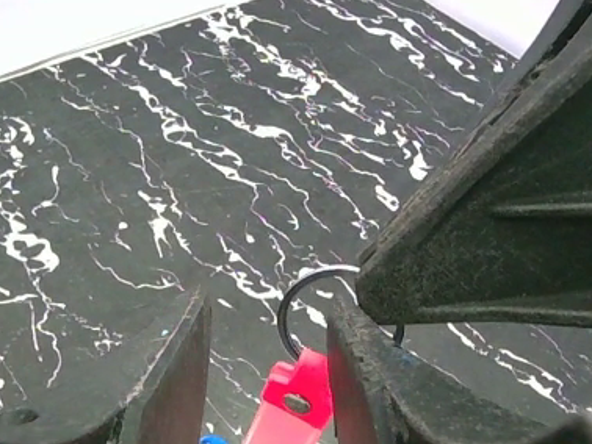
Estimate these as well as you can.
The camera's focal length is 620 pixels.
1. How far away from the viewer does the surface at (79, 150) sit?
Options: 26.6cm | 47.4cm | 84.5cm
47.4cm
